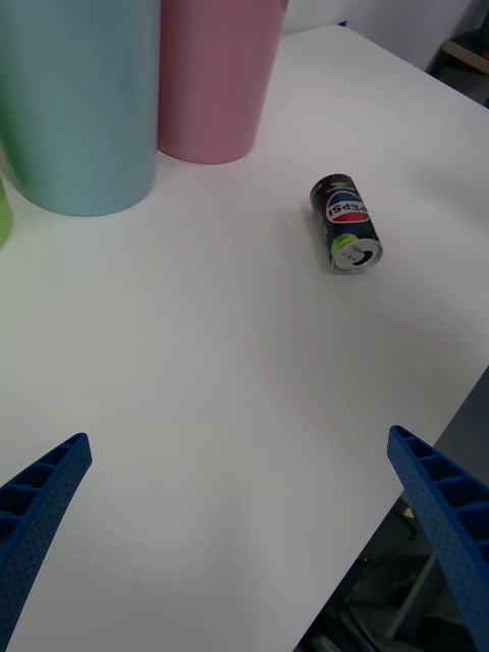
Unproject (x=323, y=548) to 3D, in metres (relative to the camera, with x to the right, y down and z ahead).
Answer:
(0.055, 0.152, 0.274)

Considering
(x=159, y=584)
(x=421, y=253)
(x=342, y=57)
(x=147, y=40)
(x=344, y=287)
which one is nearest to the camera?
(x=159, y=584)

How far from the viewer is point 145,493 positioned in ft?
0.882

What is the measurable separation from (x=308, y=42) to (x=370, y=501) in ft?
2.655

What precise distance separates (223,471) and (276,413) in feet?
0.209

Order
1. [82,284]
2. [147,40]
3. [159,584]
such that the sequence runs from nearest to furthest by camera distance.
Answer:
[159,584], [147,40], [82,284]

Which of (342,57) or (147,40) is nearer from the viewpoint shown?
(147,40)

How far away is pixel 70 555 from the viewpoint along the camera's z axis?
0.241 metres

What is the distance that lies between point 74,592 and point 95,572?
0.55 inches

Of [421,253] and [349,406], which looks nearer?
[349,406]

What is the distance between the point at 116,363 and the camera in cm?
31.7

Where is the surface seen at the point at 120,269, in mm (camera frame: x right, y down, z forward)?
(-114, -55, 372)

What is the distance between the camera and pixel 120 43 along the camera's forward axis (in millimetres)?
283

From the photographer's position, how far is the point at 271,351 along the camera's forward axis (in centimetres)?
35.1

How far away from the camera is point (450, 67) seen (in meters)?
1.306

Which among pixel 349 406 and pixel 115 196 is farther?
pixel 115 196

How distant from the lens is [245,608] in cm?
24.4

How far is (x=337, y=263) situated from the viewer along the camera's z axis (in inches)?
16.15

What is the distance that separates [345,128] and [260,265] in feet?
1.082

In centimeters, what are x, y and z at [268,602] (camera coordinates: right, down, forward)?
(1.6, 17.2, 24.9)

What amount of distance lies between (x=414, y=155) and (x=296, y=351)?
1.358ft

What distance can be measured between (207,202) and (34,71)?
0.204 meters

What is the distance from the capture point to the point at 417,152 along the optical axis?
59.4cm
